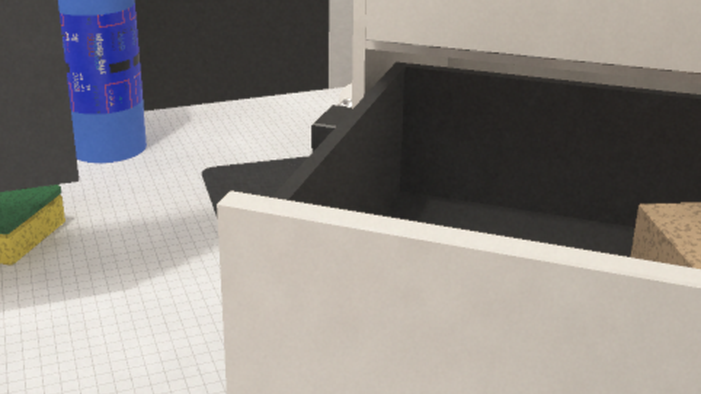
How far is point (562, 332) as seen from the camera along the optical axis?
327mm

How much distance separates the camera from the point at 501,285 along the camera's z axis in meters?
0.326

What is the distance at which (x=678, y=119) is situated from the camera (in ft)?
1.749

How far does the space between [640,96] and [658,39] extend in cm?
7.4

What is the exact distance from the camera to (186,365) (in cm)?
45.3

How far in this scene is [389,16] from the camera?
503mm

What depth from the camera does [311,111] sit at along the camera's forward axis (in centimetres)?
77.4

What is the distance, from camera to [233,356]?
15.05 inches

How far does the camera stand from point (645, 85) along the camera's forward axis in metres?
0.734

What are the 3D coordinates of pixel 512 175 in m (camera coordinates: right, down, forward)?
(0.104, -0.014, 0.581)

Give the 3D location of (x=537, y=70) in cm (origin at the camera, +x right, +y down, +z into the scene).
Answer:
(15.7, -10.7, 75.6)

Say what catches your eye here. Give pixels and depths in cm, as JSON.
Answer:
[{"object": "bottle", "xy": [96, 13], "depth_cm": 62.0}]
